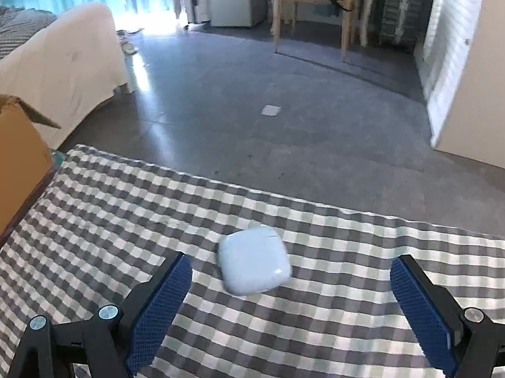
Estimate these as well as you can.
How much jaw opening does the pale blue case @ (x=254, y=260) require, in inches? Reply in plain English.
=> 1.9 inches
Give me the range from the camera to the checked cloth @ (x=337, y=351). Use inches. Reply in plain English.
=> The checked cloth @ (x=337, y=351) sits about 6.2 inches away.
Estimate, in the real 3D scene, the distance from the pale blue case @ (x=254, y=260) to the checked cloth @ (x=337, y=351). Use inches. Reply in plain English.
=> About 3.3 inches.
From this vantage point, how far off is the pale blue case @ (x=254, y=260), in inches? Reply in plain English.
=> Around 7.3 inches.
